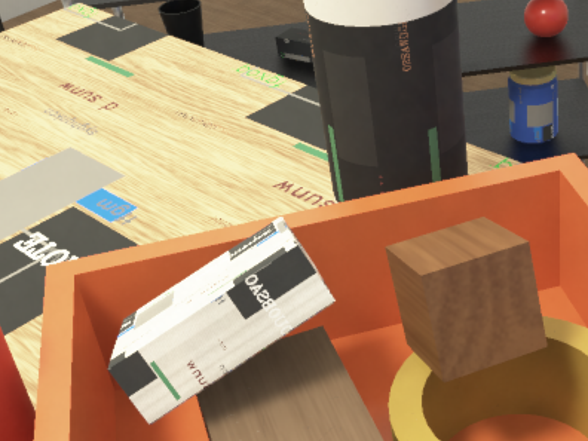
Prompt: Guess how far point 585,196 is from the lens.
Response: 457 mm

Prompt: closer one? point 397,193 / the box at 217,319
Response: the box at 217,319

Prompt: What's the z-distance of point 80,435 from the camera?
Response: 400 mm

